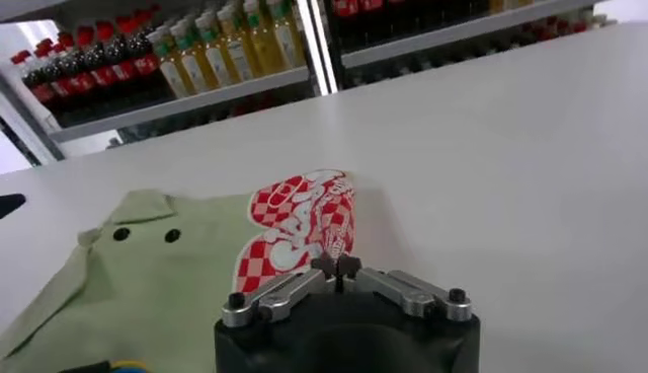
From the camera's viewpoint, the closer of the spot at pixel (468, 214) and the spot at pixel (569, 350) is the spot at pixel (569, 350).
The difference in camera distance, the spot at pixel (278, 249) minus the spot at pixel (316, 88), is -63.9 cm.
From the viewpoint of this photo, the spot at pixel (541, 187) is 26.4 cm away.
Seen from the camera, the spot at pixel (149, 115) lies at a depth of 106.3 cm.
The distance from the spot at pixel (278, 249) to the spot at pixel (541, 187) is 21.9 cm.
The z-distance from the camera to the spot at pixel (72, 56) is 98.8 cm.
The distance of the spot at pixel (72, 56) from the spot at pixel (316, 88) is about 75.0 cm.
